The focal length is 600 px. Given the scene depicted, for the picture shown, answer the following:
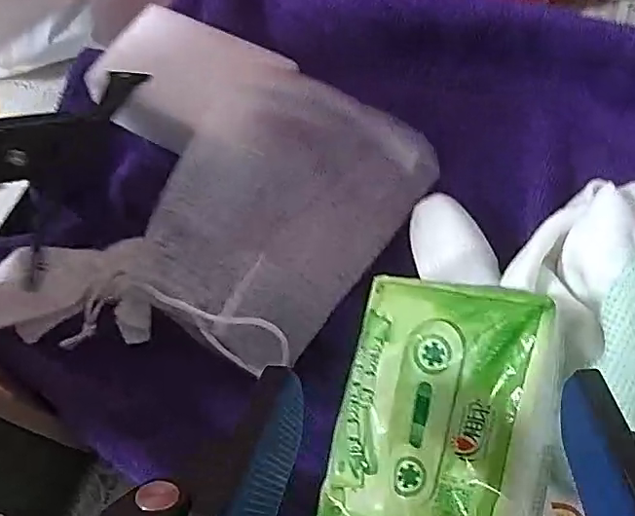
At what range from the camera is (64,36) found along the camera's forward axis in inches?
13.28

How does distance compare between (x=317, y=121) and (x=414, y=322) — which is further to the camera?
(x=317, y=121)

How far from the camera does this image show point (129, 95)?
0.22 meters

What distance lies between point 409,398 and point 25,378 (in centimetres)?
13.7

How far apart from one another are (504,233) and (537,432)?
0.275 feet

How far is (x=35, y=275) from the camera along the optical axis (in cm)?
22.4

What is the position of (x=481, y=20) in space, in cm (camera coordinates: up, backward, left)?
(9.3, -21.6, -6.2)

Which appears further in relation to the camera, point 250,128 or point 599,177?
point 250,128

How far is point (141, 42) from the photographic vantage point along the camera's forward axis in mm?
239

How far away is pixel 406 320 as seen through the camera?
153 millimetres

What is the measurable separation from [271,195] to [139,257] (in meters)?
0.05

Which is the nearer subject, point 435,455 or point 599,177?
point 435,455

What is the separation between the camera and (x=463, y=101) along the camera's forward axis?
9.08 inches

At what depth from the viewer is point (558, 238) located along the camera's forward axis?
6.03 inches

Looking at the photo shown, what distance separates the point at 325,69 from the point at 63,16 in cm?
19.0

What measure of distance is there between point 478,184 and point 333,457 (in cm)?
11.2

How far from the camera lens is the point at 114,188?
265mm

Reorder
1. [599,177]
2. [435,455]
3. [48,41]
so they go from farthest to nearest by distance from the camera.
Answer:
[48,41] > [599,177] > [435,455]

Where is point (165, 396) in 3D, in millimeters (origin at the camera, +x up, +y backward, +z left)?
(-49, -204, 55)

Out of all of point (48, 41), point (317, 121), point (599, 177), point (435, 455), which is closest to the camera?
point (435, 455)

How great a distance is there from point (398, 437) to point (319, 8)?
7.66 inches

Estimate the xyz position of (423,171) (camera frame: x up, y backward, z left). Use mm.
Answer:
(31, -214, -38)

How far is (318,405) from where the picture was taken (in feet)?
0.61
